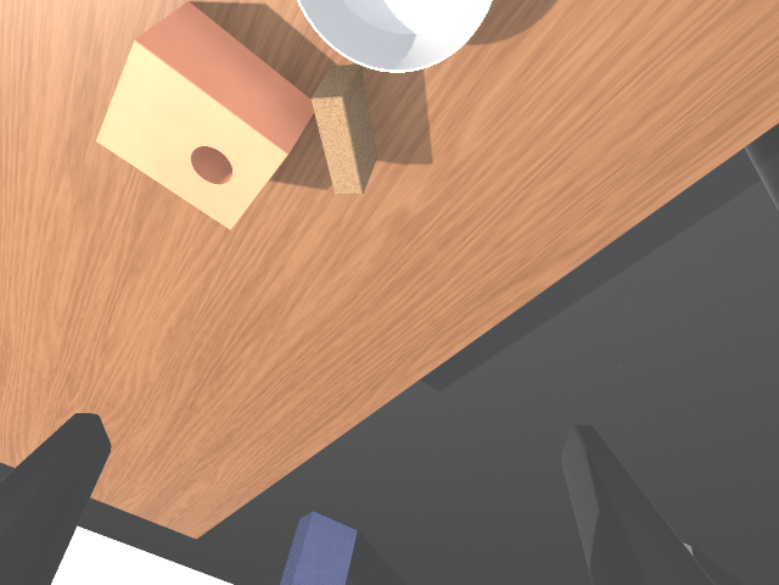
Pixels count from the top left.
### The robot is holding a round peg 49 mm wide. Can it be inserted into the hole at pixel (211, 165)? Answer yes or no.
no

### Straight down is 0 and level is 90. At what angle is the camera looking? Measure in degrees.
46 degrees

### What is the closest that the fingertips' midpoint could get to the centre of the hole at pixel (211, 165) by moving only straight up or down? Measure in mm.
150 mm

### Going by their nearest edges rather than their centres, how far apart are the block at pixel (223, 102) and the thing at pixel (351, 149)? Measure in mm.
15 mm

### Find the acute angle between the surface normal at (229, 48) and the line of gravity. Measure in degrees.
90 degrees

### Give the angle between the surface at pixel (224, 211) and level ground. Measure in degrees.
0 degrees

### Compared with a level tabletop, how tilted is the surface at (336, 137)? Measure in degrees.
0 degrees

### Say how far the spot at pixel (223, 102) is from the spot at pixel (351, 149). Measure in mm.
75 mm

